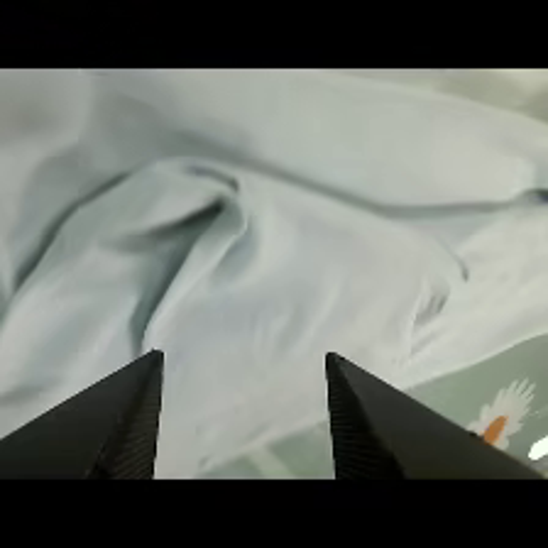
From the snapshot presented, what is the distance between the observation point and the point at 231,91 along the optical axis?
0.20 meters

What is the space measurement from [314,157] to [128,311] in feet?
0.33

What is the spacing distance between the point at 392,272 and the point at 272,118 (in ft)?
0.44

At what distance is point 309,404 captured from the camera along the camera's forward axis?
33.6 cm

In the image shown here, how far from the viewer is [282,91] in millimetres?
220

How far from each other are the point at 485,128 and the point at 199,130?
0.18 m

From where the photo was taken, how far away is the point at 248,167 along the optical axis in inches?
8.91

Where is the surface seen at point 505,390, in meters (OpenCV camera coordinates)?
(0.216, 0.092, 0.508)

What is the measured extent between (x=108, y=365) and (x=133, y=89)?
10.7cm

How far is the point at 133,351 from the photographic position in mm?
236

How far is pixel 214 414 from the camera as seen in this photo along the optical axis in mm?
290

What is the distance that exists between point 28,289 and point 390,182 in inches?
6.87

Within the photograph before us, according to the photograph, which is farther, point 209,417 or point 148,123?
point 209,417

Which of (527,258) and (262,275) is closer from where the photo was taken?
(262,275)

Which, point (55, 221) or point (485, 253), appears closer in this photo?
point (55, 221)

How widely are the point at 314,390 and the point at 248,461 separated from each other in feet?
0.18

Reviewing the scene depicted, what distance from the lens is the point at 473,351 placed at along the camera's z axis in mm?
434

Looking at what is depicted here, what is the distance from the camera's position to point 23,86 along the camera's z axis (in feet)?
0.53

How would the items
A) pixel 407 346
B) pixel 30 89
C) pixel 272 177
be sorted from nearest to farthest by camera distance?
1. pixel 30 89
2. pixel 272 177
3. pixel 407 346

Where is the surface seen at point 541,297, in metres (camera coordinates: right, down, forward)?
(0.226, 0.011, 0.464)

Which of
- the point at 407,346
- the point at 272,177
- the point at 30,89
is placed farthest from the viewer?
the point at 407,346

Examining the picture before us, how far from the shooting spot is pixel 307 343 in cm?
30.7

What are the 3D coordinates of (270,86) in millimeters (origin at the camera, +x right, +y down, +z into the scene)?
(5, -72, 215)
